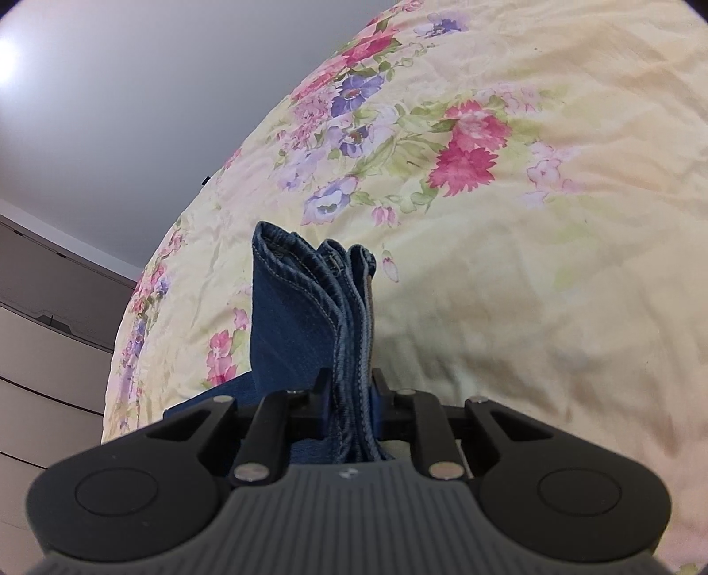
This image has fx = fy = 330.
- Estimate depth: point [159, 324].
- Around 26.7 inches.
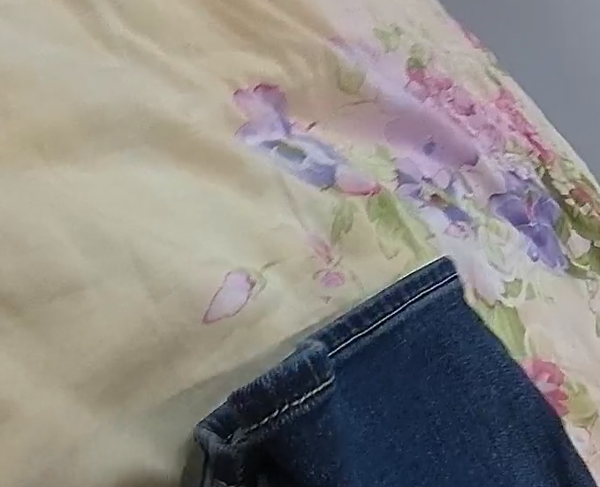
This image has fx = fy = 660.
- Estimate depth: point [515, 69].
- Around 74.0 inches.
